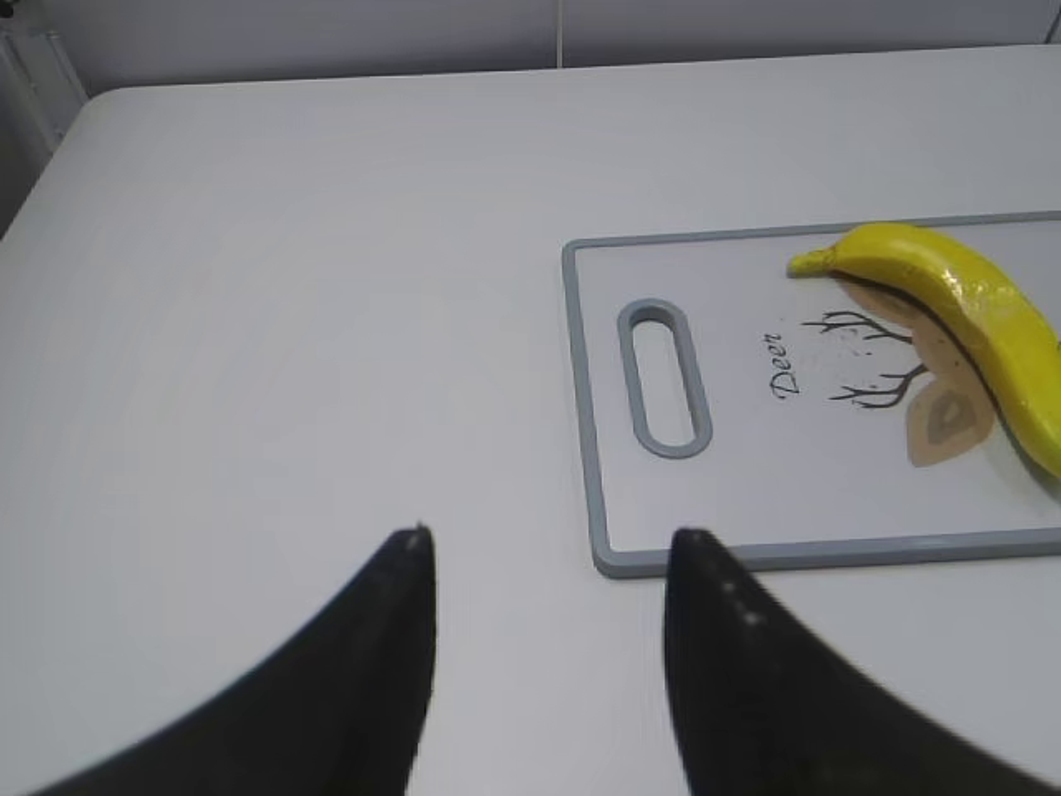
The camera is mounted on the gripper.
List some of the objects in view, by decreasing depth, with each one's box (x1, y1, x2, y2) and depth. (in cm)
1. white cutting board: [565, 219, 1061, 577]; 41.7 cm
2. yellow banana: [787, 224, 1061, 478]; 41.2 cm

